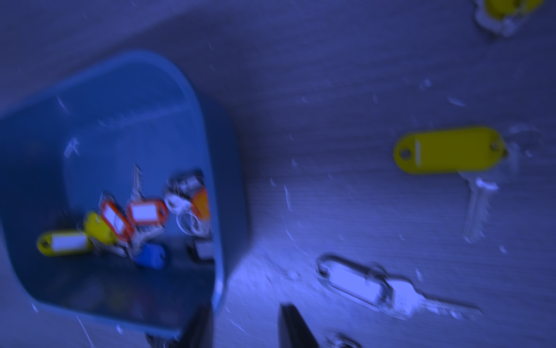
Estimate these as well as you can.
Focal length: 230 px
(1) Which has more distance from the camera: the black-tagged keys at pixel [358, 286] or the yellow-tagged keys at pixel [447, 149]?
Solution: black-tagged keys
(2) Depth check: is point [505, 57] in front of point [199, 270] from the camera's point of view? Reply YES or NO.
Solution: YES
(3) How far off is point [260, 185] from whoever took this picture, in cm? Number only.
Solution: 18.2
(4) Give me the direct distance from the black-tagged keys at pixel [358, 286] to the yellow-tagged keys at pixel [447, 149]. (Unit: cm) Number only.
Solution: 9.5
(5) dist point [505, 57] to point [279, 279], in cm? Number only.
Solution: 18.4
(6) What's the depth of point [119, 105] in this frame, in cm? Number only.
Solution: 18.2
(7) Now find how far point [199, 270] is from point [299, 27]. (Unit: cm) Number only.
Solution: 19.5
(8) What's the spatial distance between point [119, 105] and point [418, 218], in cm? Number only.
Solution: 23.4
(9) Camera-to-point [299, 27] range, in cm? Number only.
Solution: 16.2
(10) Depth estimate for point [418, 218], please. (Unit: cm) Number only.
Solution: 15.3
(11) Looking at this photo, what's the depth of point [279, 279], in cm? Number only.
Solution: 18.5
